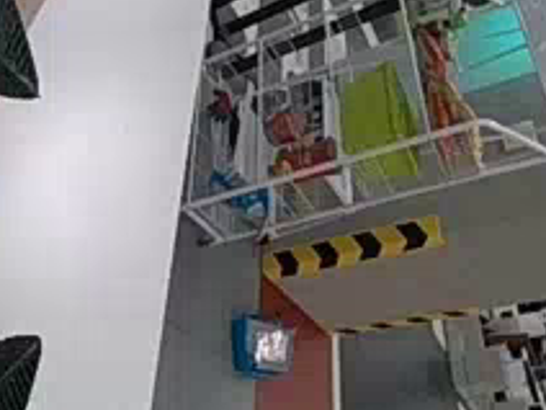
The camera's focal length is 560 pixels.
<question>please estimate depth for the spot at pixel (173, 388)
(in m)</question>
<answer>The spot at pixel (173, 388) is at a depth of 1.77 m.</answer>
<question>What's the range from the camera to the spot at pixel (451, 150)? (in m)</question>
<answer>As far as I can tell, the spot at pixel (451, 150) is 1.71 m from the camera.</answer>
<question>Along the viewing direction, how far away is the spot at pixel (379, 140)? (in m)</question>
<answer>The spot at pixel (379, 140) appears at a camera distance of 1.71 m.</answer>
